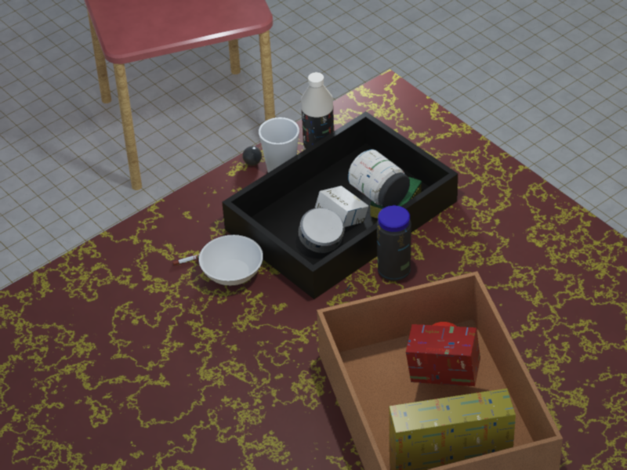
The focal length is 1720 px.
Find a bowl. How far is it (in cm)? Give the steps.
Location: (230, 259)
Endpoints: (199, 260), (262, 260)
Size in pixels = 262 - 199 = 63 px
Actual size: about 11.8 cm
Distance from the camera = focal length * actual size / size in pixels = 1720 * 11.8 / 63 = 322.2 cm
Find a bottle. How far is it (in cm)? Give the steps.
Location: (317, 111)
Endpoints: (302, 111), (333, 110)
Size in pixels = sqrt((333 - 302)^2 + (111 - 110)^2) = 31 px
Actual size: about 6.2 cm
Distance from the camera = focal length * actual size / size in pixels = 1720 * 6.2 / 31 = 344.0 cm
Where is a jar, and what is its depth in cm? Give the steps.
Location: (393, 243)
Endpoints: (377, 243), (410, 243)
Size in pixels = 410 - 377 = 33 px
Actual size: about 6.1 cm
Distance from the camera = focal length * actual size / size in pixels = 1720 * 6.1 / 33 = 317.9 cm
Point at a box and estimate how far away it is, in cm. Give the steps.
Location: (343, 205)
Endpoints: (320, 191), (363, 220)
Size in pixels = sqrt((363 - 320)^2 + (220 - 191)^2) = 52 px
Actual size: about 10.2 cm
Distance from the camera = focal length * actual size / size in pixels = 1720 * 10.2 / 52 = 337.4 cm
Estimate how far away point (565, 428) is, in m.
2.977
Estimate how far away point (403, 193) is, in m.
3.316
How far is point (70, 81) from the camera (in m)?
4.946
